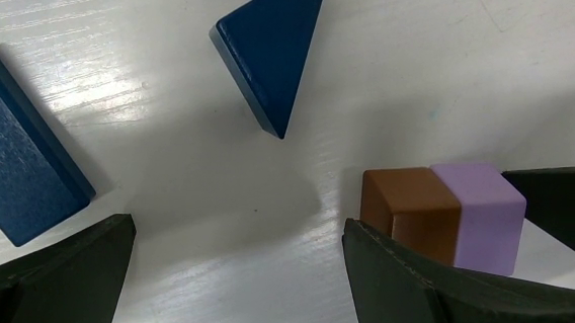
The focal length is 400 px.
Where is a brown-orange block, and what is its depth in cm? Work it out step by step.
Location: (409, 206)
Edge pixels: (361, 209), (460, 218)
Size in pixels = sqrt((460 - 361)**2 + (218 - 209)**2) = 99 px
Physical size ~ 3.7 cm
Depth = focal length * physical size / size in pixels = 400 * 3.7 / 99 = 14.9 cm
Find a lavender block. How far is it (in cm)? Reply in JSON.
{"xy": [492, 214], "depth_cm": 15.3}
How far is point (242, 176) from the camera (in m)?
0.156
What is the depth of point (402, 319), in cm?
9.2
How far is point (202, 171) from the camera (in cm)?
15.3
